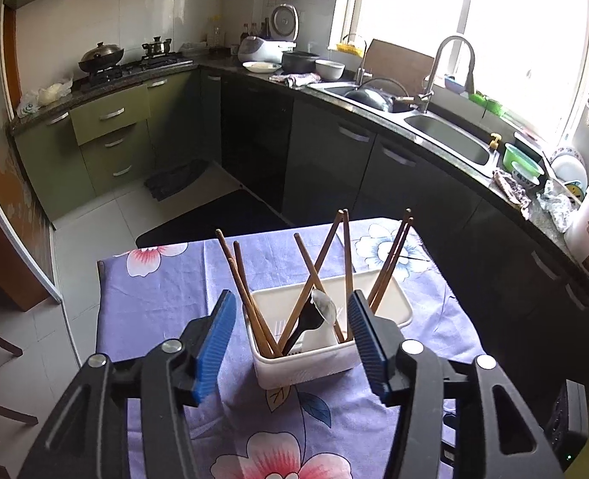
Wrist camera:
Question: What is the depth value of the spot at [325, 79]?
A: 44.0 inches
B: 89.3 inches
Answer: A

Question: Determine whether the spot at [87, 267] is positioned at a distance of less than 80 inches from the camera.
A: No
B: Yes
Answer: B

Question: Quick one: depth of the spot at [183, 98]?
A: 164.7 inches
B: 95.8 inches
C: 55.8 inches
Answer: C

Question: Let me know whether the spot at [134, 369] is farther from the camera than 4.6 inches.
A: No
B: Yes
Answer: A

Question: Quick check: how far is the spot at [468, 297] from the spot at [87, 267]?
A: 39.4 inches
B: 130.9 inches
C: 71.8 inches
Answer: C

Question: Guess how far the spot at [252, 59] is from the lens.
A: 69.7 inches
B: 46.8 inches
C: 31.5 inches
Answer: B

